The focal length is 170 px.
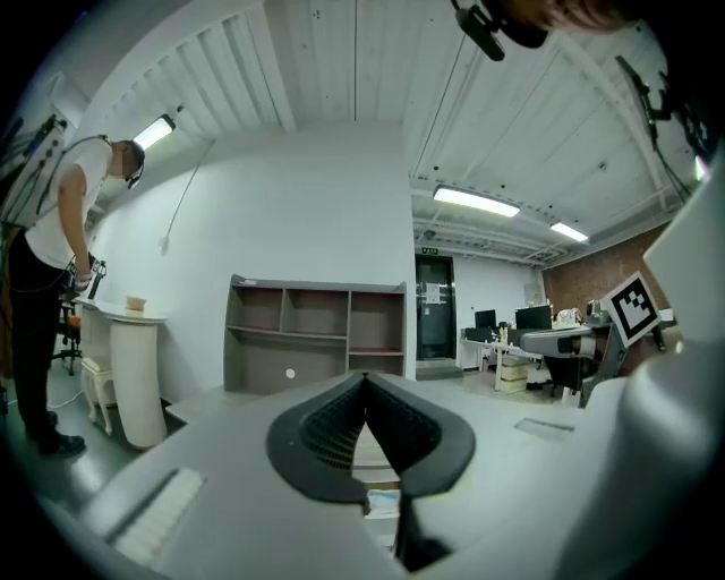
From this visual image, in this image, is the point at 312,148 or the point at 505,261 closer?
the point at 312,148

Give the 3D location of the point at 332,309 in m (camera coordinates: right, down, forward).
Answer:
(-0.151, 0.102, 0.841)

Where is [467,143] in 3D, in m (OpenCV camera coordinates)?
(1.065, -1.493, 1.256)

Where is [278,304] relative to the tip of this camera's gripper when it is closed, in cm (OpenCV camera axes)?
(-44.7, 2.3, 72.1)

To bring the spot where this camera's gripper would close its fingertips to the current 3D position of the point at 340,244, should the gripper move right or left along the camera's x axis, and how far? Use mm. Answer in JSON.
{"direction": "left", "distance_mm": 130}

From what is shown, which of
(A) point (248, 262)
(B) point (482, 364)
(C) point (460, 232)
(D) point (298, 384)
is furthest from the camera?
(B) point (482, 364)

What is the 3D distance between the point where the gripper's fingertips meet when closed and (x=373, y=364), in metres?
0.757

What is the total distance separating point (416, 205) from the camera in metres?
2.334

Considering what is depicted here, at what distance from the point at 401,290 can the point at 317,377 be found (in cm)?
58.7

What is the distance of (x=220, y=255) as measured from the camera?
87.5 centimetres

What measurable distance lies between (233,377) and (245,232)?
834 millimetres

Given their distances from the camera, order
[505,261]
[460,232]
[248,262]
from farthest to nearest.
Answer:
[505,261], [460,232], [248,262]

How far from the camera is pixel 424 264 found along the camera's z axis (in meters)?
3.724

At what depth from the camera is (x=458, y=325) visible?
3.423 metres

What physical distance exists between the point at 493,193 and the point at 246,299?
119.22 inches

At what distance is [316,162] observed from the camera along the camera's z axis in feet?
3.394

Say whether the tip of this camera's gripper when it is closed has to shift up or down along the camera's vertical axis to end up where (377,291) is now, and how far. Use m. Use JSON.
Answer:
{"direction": "up", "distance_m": 0.043}

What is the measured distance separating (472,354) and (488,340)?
1105mm

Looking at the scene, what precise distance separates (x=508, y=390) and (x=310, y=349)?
114.59 inches

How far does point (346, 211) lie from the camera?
3.139 ft

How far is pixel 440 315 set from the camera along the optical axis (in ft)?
11.545

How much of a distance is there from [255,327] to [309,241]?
1.774 feet

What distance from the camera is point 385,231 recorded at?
0.940 metres

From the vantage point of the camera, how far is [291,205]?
3.127 feet

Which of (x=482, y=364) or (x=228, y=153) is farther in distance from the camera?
(x=482, y=364)

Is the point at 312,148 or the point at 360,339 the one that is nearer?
the point at 360,339

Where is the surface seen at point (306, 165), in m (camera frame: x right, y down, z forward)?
(-0.399, -0.879, 1.026)
